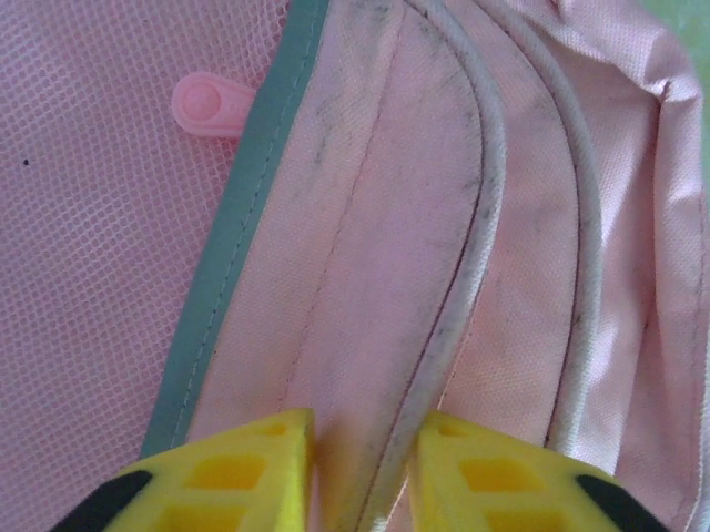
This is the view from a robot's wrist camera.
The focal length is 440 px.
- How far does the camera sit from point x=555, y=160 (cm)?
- ~10 centimeters
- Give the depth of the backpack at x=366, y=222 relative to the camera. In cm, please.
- ~9 centimeters
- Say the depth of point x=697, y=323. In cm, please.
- ~12 centimeters
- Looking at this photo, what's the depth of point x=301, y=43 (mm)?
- ~96 millimeters
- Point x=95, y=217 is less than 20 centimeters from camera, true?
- yes
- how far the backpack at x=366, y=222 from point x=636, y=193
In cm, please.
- ~8 centimeters
